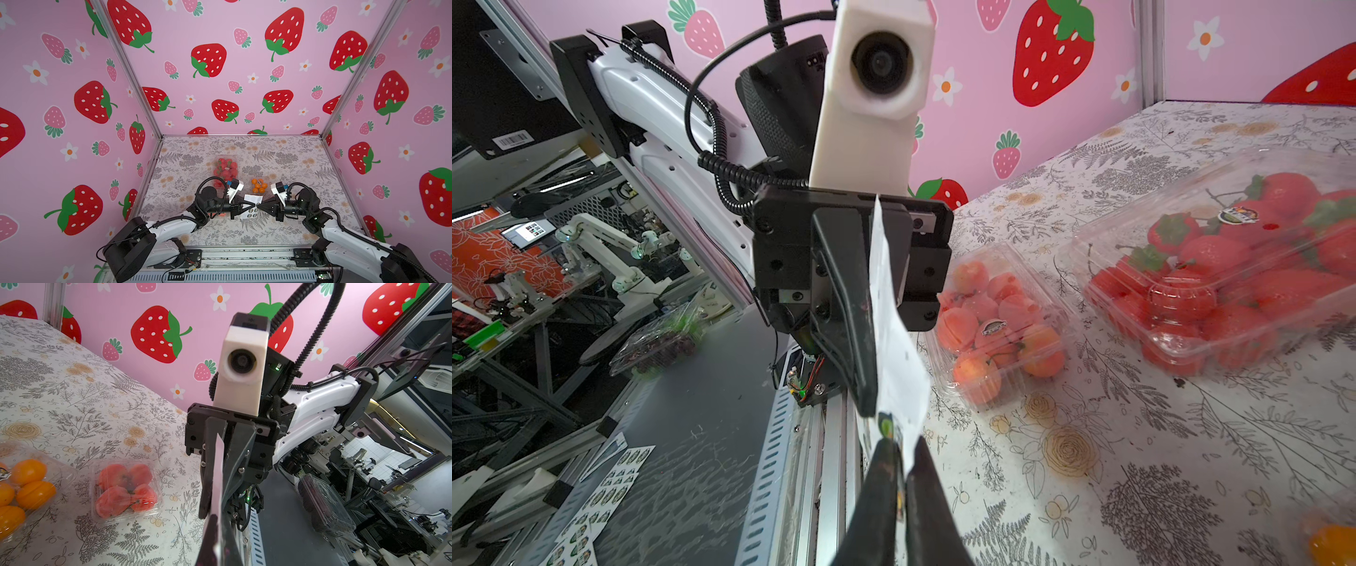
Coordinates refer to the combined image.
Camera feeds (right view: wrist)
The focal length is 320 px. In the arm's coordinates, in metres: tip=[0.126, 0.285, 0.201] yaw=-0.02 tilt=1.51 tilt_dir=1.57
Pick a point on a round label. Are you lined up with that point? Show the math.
Round label: pixel (1237, 215)
Where the gripper would land if it went straight down: (900, 458)
Gap right in the image ≈ 0.246 m
Gap up in the image ≈ 0.181 m
Image right, in the arm's axes = (cos(yaw), sin(yaw)) = (cos(-0.02), sin(-0.02)) = (1.000, -0.020)
Image up, in the arm's axes = (-sin(yaw), cos(yaw)) = (0.020, 1.000)
Move = gap right × image right + gap up × image up = 0.246 × (1.000, -0.020) + 0.181 × (0.020, 1.000) = (0.250, 0.176) m
Target = tip + move = (0.126, 0.285) + (0.250, 0.176) = (0.376, 0.461) m
Distance to move = √(0.250² + 0.176²) = 0.306 m
Lined up (within 0.02 m)? 0.306 ≥ 0.02, so no
